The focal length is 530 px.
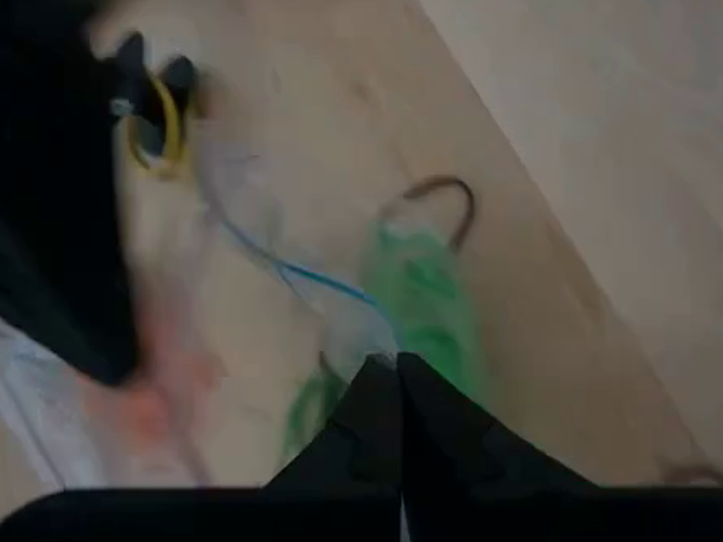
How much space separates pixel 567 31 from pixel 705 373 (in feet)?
0.474

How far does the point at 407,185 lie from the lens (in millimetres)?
250

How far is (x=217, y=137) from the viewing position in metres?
0.325

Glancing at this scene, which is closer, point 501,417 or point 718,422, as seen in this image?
point 718,422

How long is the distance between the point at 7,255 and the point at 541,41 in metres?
0.213

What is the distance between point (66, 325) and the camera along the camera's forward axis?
0.121 m

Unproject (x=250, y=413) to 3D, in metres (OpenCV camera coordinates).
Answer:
(-0.059, 0.076, 0.277)

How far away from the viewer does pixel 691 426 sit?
7.00 inches

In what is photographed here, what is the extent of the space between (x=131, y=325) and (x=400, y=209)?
0.476 ft

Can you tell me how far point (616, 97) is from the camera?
208 millimetres

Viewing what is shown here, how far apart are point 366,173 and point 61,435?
0.873 feet

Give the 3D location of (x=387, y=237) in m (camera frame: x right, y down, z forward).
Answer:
(0.012, -0.016, 0.251)

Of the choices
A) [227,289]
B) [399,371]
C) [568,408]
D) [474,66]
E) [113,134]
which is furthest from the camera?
[227,289]

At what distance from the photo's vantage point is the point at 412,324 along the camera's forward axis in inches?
9.34

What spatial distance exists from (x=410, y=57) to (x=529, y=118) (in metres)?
0.071

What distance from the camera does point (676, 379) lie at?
0.598ft

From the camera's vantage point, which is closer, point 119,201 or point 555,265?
point 119,201

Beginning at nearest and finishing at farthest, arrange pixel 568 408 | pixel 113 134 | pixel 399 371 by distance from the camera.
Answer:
pixel 399 371 < pixel 113 134 < pixel 568 408

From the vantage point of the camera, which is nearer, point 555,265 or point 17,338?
point 555,265

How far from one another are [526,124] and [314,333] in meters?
0.138

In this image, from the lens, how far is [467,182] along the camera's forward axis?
235 mm

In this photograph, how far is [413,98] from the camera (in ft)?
0.839

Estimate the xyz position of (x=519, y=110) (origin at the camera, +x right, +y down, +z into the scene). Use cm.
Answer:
(6.7, -6.8, 22.7)
